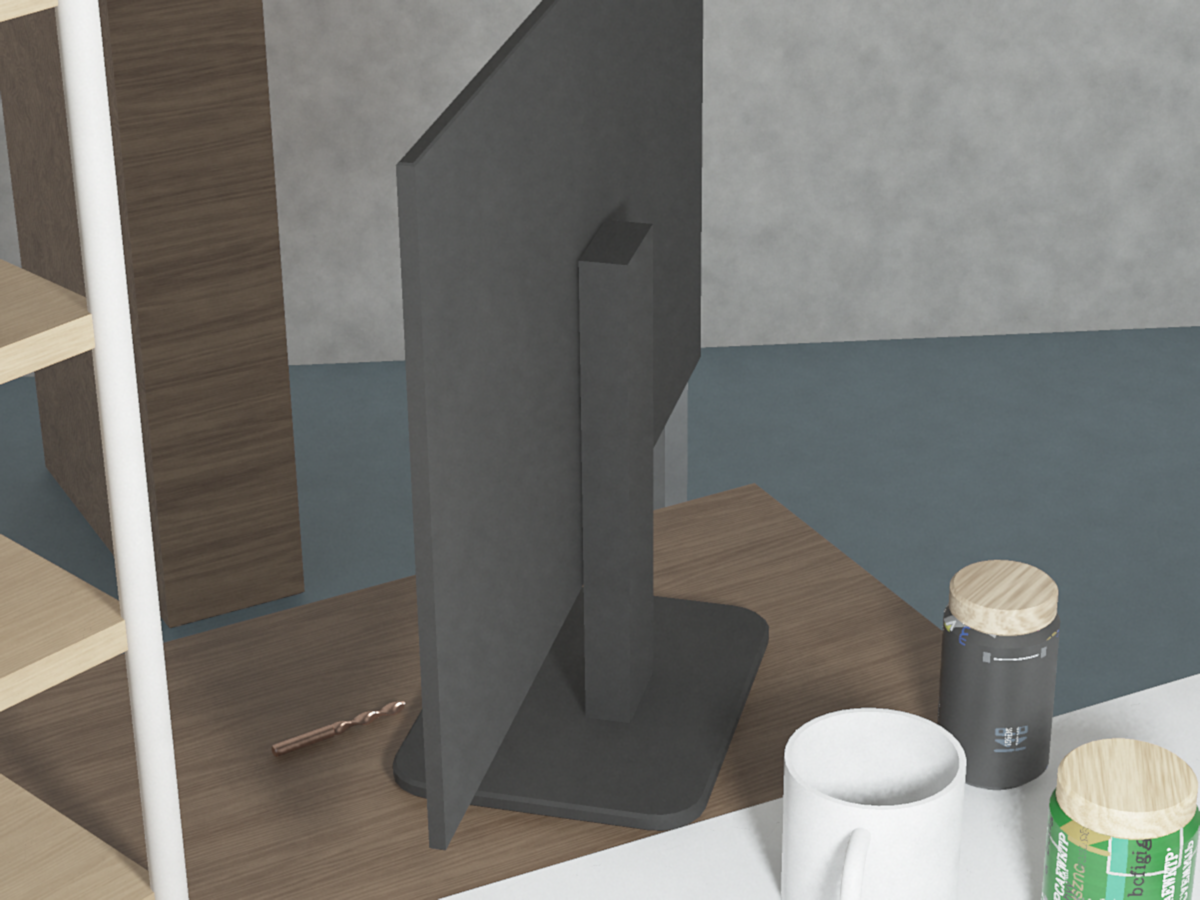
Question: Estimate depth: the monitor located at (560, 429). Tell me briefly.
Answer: Close to 4ft.

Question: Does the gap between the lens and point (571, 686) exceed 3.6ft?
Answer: Yes

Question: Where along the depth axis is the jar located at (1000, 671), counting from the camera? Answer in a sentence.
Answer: I'd say 4ft.

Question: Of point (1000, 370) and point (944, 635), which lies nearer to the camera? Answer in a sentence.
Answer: Point (944, 635) sits closer.

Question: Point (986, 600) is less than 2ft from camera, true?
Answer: No

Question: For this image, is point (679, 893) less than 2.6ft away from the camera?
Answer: No

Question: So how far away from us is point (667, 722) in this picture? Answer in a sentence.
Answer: I'd estimate 5ft.

